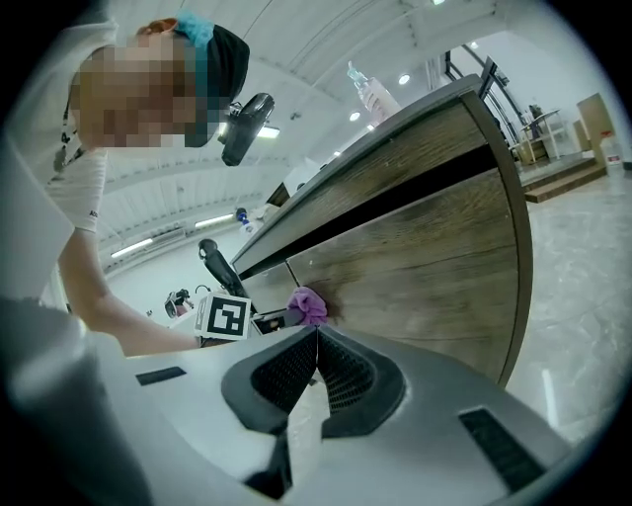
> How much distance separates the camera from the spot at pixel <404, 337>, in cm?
~20.7 centimetres
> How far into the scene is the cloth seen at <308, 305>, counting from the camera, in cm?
~29.1 centimetres
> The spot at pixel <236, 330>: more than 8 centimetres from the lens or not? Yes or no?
Yes
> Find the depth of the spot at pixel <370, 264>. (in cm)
~20.3 centimetres
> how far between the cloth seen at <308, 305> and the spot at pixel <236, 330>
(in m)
~0.145 metres
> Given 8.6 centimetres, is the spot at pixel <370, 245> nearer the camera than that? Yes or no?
No
